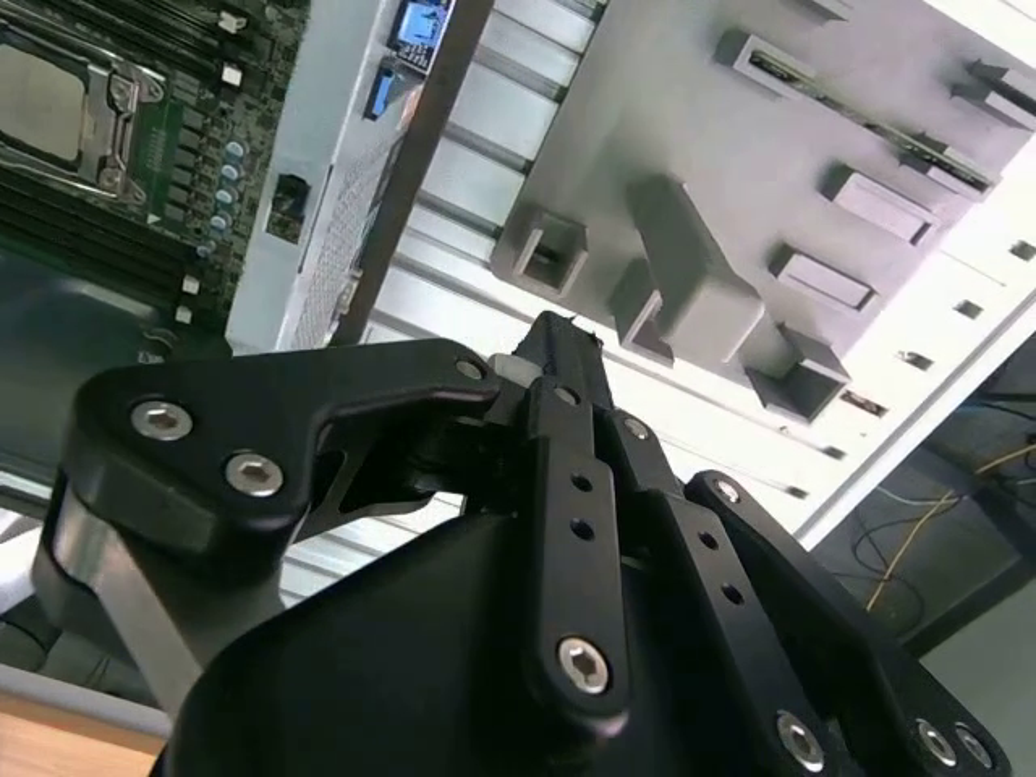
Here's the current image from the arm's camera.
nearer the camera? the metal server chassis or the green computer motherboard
the metal server chassis
